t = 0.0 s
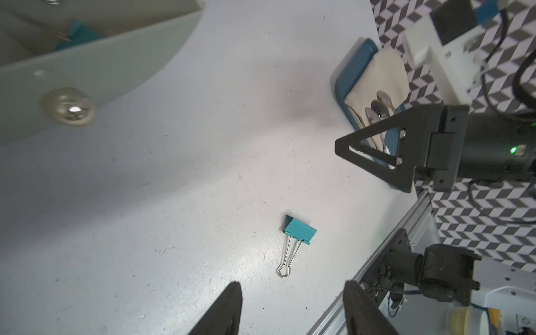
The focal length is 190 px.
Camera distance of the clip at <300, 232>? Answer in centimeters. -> 28.5 centimetres
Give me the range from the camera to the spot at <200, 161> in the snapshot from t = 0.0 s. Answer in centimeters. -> 22.4 centimetres
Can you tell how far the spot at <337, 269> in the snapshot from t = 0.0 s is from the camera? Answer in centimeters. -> 34.4 centimetres
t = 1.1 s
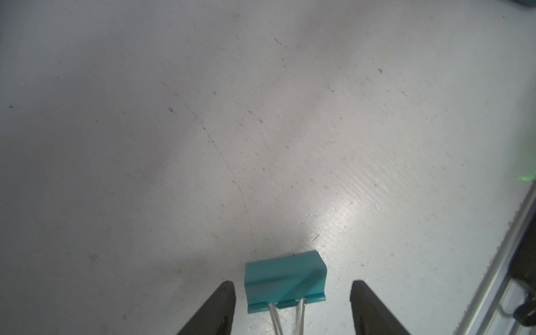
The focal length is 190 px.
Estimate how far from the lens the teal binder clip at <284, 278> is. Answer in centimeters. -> 10.6 centimetres
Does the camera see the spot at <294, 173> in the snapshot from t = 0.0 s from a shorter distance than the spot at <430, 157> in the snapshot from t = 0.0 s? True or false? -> false
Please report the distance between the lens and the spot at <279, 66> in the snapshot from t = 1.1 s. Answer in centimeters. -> 12.9 centimetres
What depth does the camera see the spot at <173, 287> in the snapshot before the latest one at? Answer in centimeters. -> 19.7 centimetres
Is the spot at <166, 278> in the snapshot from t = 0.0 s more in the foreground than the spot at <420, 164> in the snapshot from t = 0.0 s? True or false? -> false
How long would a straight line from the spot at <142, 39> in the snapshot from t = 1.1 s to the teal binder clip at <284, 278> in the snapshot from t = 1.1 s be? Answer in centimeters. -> 15.9 centimetres
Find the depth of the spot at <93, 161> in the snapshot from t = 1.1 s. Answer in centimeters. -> 10.9 centimetres
